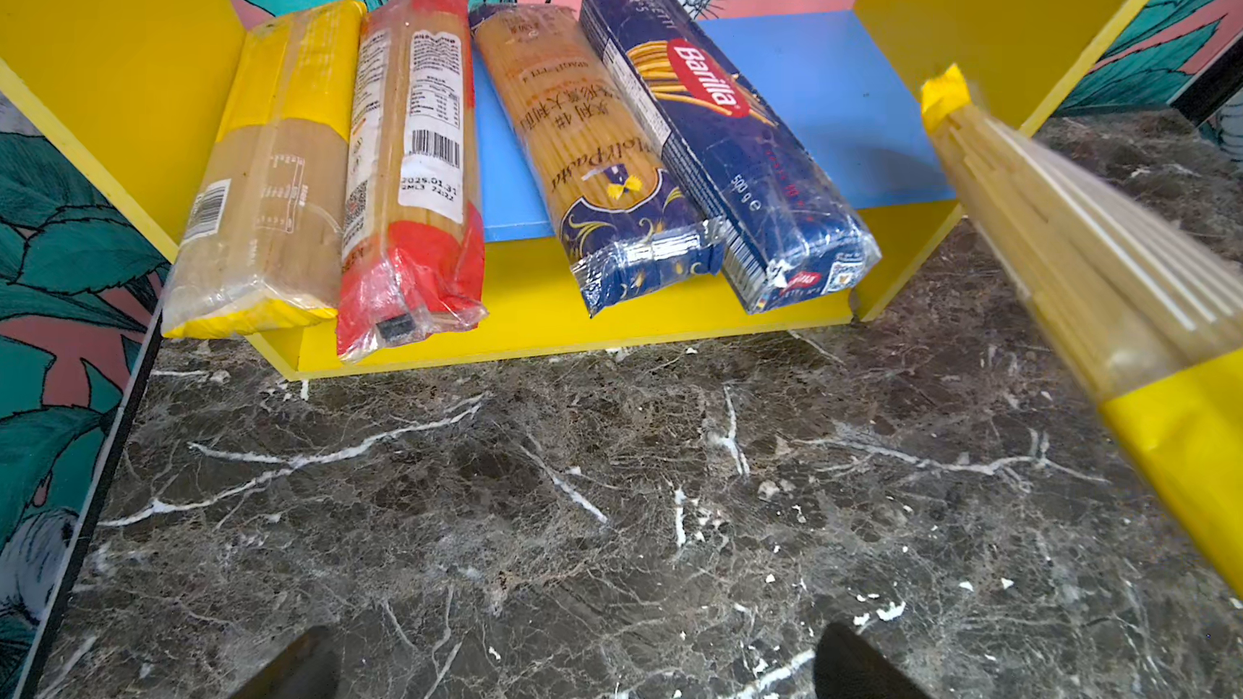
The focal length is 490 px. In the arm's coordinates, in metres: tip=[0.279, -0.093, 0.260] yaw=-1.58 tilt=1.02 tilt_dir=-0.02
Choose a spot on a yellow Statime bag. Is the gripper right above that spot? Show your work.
Yellow Statime bag: at (1065, 243)
Going straight down, the gripper lands at: (563, 683)
Offset right in the image: about 0.200 m
Offset up in the image: about 0.134 m
Image right, in the arm's axes = (cos(yaw), sin(yaw)) = (cos(-1.58), sin(-1.58)) = (-0.009, -1.000)
Image up, in the arm's axes = (-sin(yaw), cos(yaw)) = (1.000, -0.009)
Move = offset right * image right + offset up * image up = 0.200 * (-0.009, -1.000) + 0.134 * (1.000, -0.009) = (0.132, -0.201) m
New position = tip + move = (0.279, -0.093) + (0.132, -0.201) = (0.411, -0.294) m
Distance to move = sqrt(0.132^2 + (-0.201)^2) = 0.240 m
Lined up (within 0.02 m)? 0.240 >= 0.02, so no
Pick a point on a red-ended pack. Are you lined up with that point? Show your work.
Red-ended pack: at (414, 225)
Going straight down, the gripper lands at: (563, 683)
Offset right in the image: about -0.074 m
Offset up in the image: about 0.178 m
Image right, in the arm's axes = (cos(yaw), sin(yaw)) = (cos(-1.58), sin(-1.58)) = (-0.009, -1.000)
Image up, in the arm's axes = (-sin(yaw), cos(yaw)) = (1.000, -0.009)
Move = offset right * image right + offset up * image up = -0.074 * (-0.009, -1.000) + 0.178 * (1.000, -0.009) = (0.179, 0.072) m
New position = tip + move = (0.279, -0.093) + (0.179, 0.072) = (0.458, -0.021) m
Distance to move = sqrt(0.179^2 + 0.072^2) = 0.193 m
Lined up (within 0.02 m)? 0.193 >= 0.02, so no
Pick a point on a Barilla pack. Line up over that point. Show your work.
Barilla pack: at (800, 243)
Going straight down, the gripper lands at: (563, 683)
Offset right in the image: about 0.114 m
Offset up in the image: about 0.167 m
Image right, in the arm's axes = (cos(yaw), sin(yaw)) = (cos(-1.58), sin(-1.58)) = (-0.009, -1.000)
Image up, in the arm's axes = (-sin(yaw), cos(yaw)) = (1.000, -0.009)
Move = offset right * image right + offset up * image up = 0.114 * (-0.009, -1.000) + 0.167 * (1.000, -0.009) = (0.166, -0.116) m
New position = tip + move = (0.279, -0.093) + (0.166, -0.116) = (0.445, -0.209) m
Distance to move = sqrt(0.166^2 + (-0.116)^2) = 0.203 m
Lined up before moving (within 0.02 m)? 0.203 >= 0.02, so no
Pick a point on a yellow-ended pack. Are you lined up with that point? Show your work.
Yellow-ended pack: at (255, 276)
Going straight down, the gripper lands at: (563, 683)
Offset right in the image: about -0.146 m
Offset up in the image: about 0.154 m
Image right, in the arm's axes = (cos(yaw), sin(yaw)) = (cos(-1.58), sin(-1.58)) = (-0.009, -1.000)
Image up, in the arm's axes = (-sin(yaw), cos(yaw)) = (1.000, -0.009)
Move = offset right * image right + offset up * image up = -0.146 * (-0.009, -1.000) + 0.154 * (1.000, -0.009) = (0.155, 0.145) m
New position = tip + move = (0.279, -0.093) + (0.155, 0.145) = (0.434, 0.052) m
Distance to move = sqrt(0.155^2 + 0.145^2) = 0.212 m
Lined up (within 0.02 m)? 0.212 >= 0.02, so no
